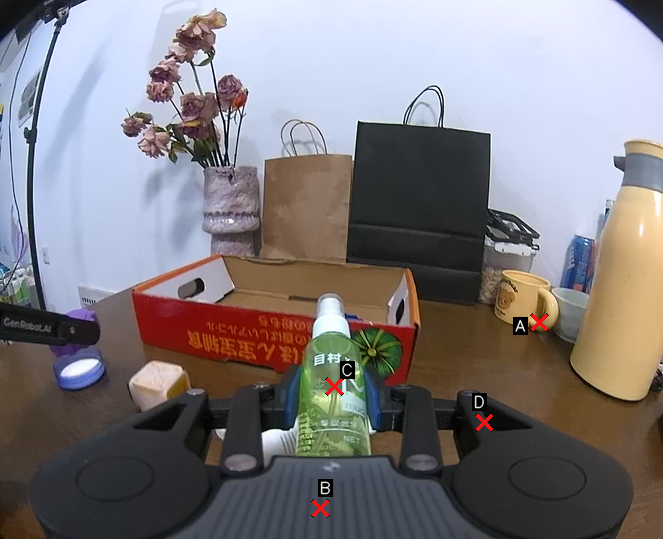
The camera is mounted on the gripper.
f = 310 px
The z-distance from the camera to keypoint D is 0.070 m.
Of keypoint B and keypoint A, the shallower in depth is keypoint B.
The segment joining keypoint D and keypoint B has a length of 0.050 m.
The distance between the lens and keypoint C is 0.117 m.
